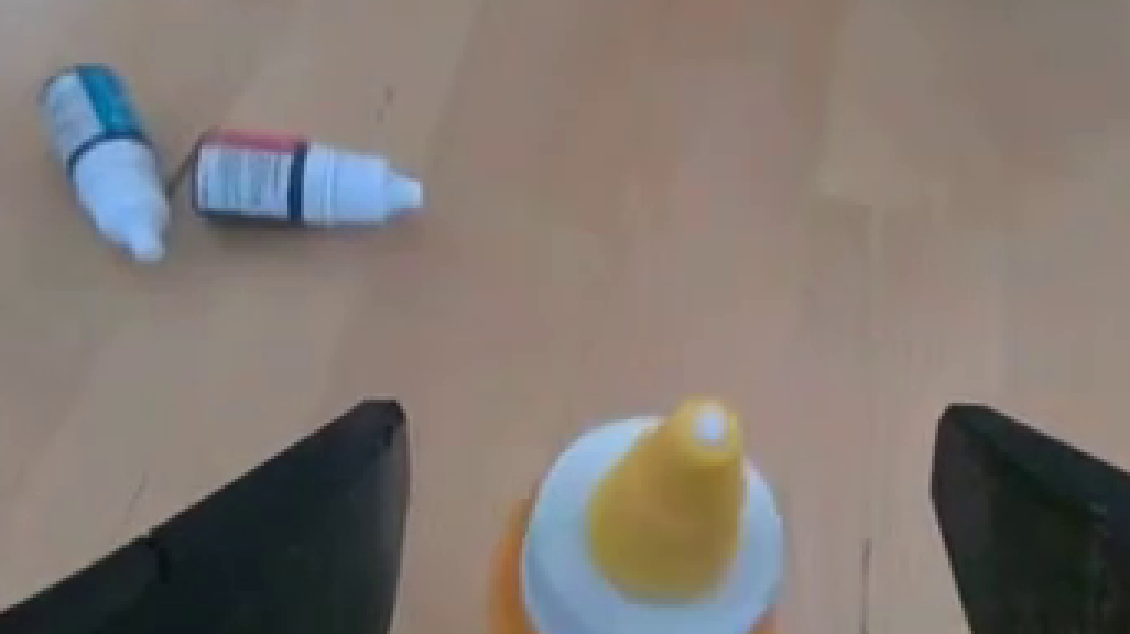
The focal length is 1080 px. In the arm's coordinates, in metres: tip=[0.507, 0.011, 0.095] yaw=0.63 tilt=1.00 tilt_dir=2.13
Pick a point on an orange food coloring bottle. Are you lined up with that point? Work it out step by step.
Orange food coloring bottle: at (639, 599)
Spot straight below the gripper: (676, 493)
Error right in the image: about -0.002 m
Error up in the image: about -0.006 m
Image right, in the arm's axes = (cos(yaw), sin(yaw)) = (cos(0.63), sin(0.63)) = (0.808, 0.589)
Image up, in the arm's axes = (-sin(yaw), cos(yaw)) = (-0.589, 0.808)
Move = error right * image right + error up * image up = -0.002 * (0.808, 0.589) + (-0.006) * (-0.589, 0.808) = (0.002, -0.006) m
Target = tip + move = (0.507, 0.011) + (0.002, -0.006) = (0.509, 0.005) m
Distance to move = sqrt(0.002^2 + (-0.006)^2) = 0.006 m
Lined up (within 0.02 m)? 0.006 < 0.02, so yes
